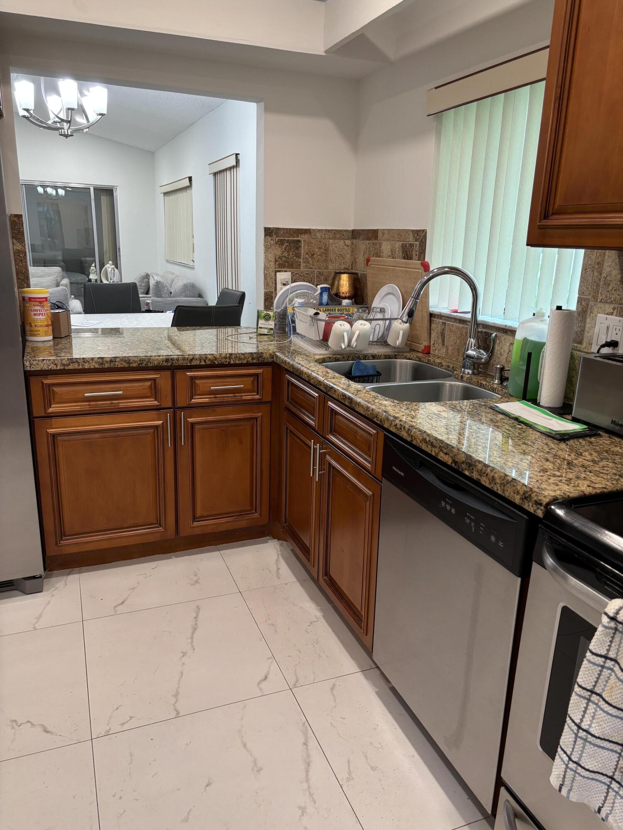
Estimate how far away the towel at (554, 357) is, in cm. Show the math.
Edges: (562, 308), (547, 407)
Actual span ~ 29.9 cm
Span in the image = sqrt((562 - 547)**2 + (407 - 308)**2) = 100 px
Focal length ~ 620 px
Depth = focal length * actual span / span in the image = 620 * 29.9 / 100 = 185.4 cm
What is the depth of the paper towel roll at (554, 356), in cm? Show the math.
Edges: (562, 309), (547, 407)
Actual span ~ 29.9 cm
Span in the image = sqrt((562 - 547)**2 + (407 - 309)**2) = 99 px
Depth = focal length * actual span / span in the image = 620 * 29.9 / 99 = 187.3 cm
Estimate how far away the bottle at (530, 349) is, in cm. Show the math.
Edges: (540, 309), (526, 399)
Actual span ~ 29.7 cm
Span in the image = sqrt((540 - 526)**2 + (399 - 309)**2) = 91 px
Depth = focal length * actual span / span in the image = 620 * 29.7 / 91 = 202.4 cm
